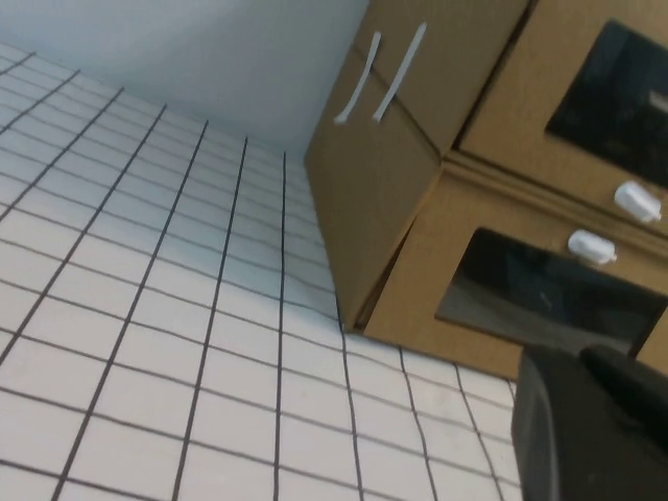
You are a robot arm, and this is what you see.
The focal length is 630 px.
what depth is the spot at pixel (523,233) at
Use inches. A rough figure will do. Number only.
=> 17
Please report the distance between the lens and the spot at pixel (456,456). Use inches. A rough figure will do. Number only.
=> 15
Range to the spot at pixel (406,137) (inches)? A rough figure will do. Number only.
=> 18
